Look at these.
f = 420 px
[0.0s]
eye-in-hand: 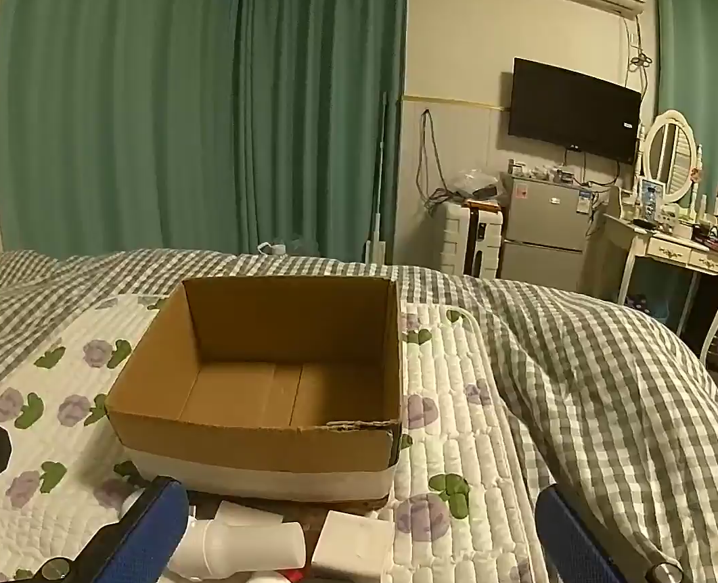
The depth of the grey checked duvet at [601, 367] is 0.35 meters.
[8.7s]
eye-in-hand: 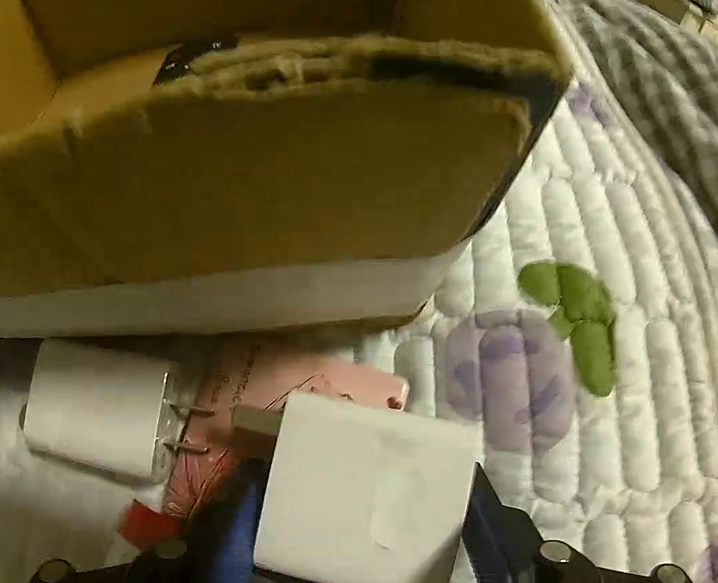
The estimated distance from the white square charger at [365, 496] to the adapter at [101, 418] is 0.08 meters.
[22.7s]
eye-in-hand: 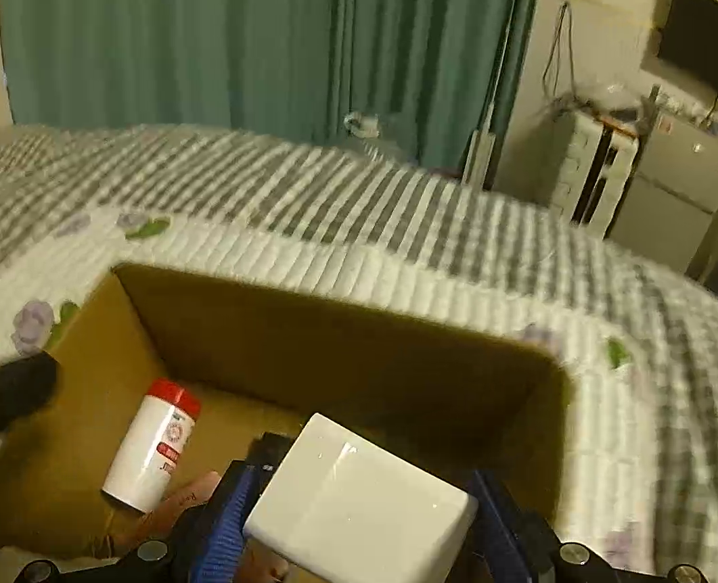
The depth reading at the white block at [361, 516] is 0.09 meters.
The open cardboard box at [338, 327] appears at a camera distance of 0.18 meters.
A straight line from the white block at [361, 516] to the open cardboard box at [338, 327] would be 0.09 meters long.
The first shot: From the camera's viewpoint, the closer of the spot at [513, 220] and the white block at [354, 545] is the white block at [354, 545].
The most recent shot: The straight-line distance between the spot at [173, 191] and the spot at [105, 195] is 0.08 meters.
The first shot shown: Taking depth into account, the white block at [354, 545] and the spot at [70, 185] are 1.38 meters apart.
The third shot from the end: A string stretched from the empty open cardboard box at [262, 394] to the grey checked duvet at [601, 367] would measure 0.34 meters.
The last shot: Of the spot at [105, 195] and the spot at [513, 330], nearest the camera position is the spot at [513, 330].
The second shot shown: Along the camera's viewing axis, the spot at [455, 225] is 0.07 meters out.
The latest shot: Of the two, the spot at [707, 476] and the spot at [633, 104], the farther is the spot at [633, 104].
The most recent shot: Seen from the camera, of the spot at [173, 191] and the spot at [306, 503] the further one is the spot at [173, 191].
